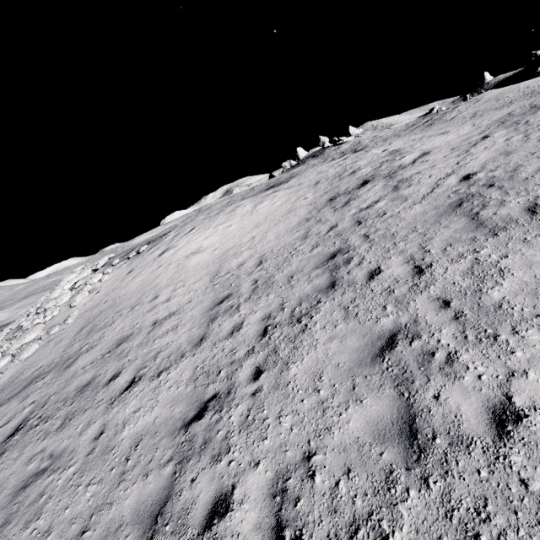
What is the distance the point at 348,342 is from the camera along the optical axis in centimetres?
559

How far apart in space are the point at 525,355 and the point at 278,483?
4.08 meters

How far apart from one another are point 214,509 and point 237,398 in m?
1.82

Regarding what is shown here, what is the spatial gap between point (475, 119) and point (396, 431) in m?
24.1

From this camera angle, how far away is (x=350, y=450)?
3.89 metres

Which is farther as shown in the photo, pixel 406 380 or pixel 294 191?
pixel 294 191

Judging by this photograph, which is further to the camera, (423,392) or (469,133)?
(469,133)

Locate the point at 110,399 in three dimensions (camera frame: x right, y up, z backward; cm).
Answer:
(-435, -354, -738)

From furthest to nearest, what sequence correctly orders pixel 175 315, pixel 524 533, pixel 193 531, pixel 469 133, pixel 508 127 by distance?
1. pixel 469 133
2. pixel 508 127
3. pixel 175 315
4. pixel 193 531
5. pixel 524 533

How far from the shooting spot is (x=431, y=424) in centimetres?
373

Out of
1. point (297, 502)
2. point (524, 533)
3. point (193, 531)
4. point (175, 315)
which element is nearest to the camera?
point (524, 533)

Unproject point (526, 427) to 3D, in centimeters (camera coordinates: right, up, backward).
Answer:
(312, -191, -328)

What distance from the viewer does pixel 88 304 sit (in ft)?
48.9

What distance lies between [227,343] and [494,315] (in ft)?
19.2

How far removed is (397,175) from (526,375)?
12113 millimetres

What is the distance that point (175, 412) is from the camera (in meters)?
6.02

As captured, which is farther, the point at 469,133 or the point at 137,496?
the point at 469,133

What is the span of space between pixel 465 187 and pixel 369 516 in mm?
9984

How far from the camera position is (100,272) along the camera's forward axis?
1858 cm

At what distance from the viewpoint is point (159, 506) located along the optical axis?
4.39 metres

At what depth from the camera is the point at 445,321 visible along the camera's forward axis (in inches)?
198

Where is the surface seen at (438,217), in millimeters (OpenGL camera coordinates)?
(5187, 1625, -8320)

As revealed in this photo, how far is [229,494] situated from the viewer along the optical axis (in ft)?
13.4
